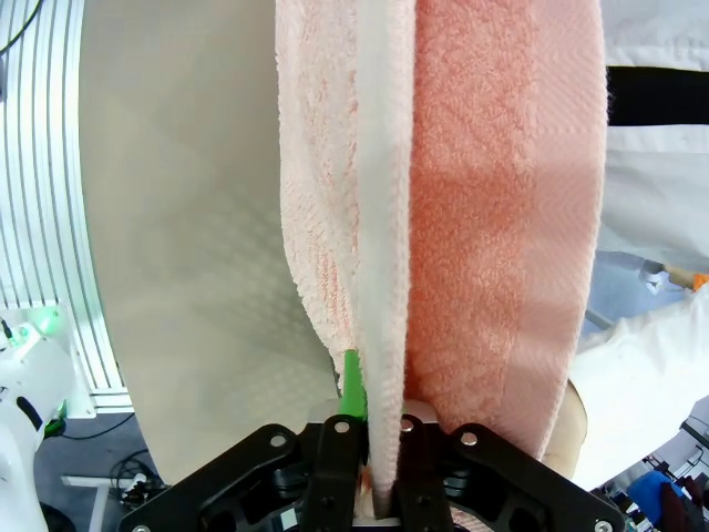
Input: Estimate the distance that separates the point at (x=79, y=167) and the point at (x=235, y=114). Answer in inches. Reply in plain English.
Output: 11.8 in or so.
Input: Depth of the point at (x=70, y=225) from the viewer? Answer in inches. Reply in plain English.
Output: About 20.9 in.
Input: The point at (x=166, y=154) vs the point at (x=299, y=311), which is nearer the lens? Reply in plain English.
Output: the point at (x=166, y=154)
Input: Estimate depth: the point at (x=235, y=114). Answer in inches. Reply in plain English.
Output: Around 17.0 in.
